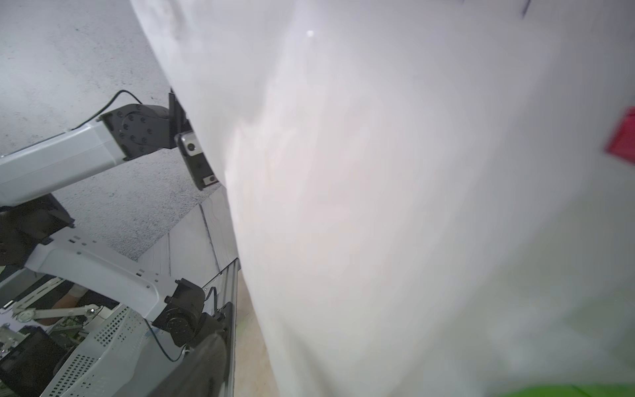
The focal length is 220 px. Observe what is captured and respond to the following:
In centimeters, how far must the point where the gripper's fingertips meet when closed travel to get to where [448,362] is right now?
10.8

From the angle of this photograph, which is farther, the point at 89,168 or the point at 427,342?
the point at 89,168

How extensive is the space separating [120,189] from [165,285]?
43.3cm

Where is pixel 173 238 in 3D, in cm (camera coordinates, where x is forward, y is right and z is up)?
(72.2, -45.5, -8.5)

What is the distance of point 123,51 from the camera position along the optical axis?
550 millimetres

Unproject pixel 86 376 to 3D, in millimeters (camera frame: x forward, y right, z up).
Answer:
(555, -570, -386)

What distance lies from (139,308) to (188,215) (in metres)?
0.386

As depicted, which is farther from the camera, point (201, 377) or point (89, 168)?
point (89, 168)

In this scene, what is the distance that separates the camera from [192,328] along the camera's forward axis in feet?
1.391

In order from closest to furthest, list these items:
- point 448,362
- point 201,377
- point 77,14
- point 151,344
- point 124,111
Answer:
1. point 201,377
2. point 448,362
3. point 124,111
4. point 77,14
5. point 151,344

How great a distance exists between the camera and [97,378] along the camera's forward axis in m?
0.567

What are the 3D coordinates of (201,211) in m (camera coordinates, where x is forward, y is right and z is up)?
(0.721, -0.363, -0.004)

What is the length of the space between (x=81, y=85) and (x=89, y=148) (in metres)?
0.437

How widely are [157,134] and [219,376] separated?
0.984 feet

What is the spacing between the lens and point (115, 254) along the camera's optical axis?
38.4 centimetres

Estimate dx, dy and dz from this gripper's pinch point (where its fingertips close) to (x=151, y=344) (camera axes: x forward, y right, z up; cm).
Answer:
(56.4, -48.3, -32.0)

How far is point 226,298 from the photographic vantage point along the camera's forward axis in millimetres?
577

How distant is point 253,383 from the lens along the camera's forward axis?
0.351 m

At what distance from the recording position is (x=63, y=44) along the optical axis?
51.9cm

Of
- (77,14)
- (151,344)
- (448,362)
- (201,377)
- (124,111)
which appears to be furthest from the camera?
(151,344)

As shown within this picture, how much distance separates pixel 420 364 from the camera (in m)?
0.080

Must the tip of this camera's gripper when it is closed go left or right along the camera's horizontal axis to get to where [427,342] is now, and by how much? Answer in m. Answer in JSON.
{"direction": "right", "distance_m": 0.073}

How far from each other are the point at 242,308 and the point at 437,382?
0.515 metres

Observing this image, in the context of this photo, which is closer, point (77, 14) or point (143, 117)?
point (143, 117)

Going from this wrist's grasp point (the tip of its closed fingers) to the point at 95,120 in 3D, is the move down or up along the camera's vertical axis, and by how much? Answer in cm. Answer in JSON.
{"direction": "up", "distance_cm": 15.9}

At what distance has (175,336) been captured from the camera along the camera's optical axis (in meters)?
0.418

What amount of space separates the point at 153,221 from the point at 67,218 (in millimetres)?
379
